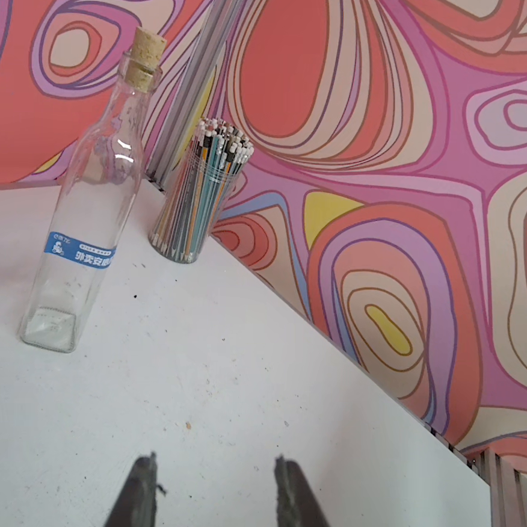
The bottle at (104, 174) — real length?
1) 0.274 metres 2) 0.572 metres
1) 0.274 metres
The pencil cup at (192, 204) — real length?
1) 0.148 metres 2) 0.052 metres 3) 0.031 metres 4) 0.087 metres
1) 0.148 metres
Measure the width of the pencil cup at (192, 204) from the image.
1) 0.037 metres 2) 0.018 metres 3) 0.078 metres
3) 0.078 metres
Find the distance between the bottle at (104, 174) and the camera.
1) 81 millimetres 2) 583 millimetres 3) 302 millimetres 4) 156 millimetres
3) 302 millimetres
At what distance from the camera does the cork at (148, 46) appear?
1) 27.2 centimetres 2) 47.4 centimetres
1) 27.2 centimetres
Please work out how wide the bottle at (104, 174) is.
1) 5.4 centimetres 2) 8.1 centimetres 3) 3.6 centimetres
1) 5.4 centimetres
